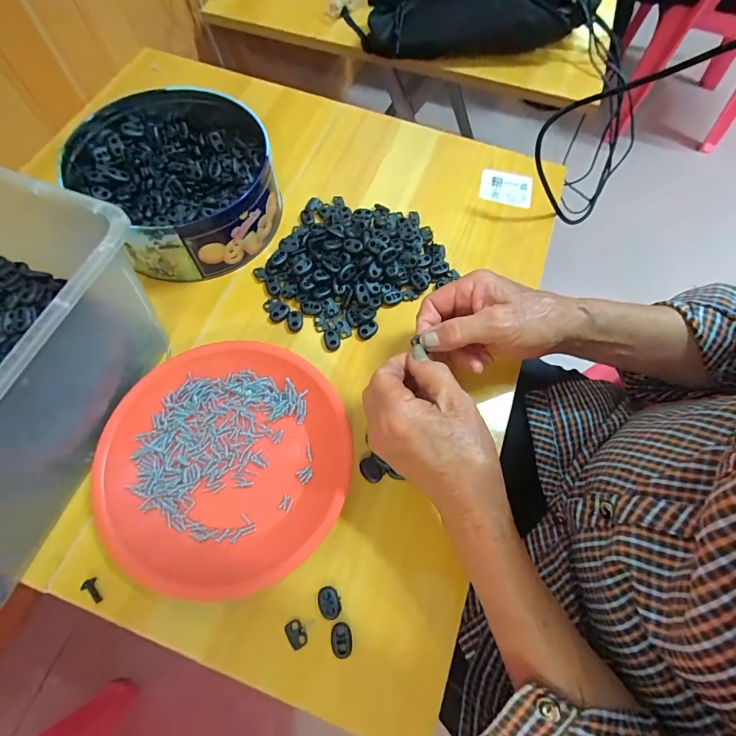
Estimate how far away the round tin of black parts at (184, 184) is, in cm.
41.3
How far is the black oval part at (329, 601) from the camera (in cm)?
29.3
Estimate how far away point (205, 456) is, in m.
0.308
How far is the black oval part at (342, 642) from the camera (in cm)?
28.5
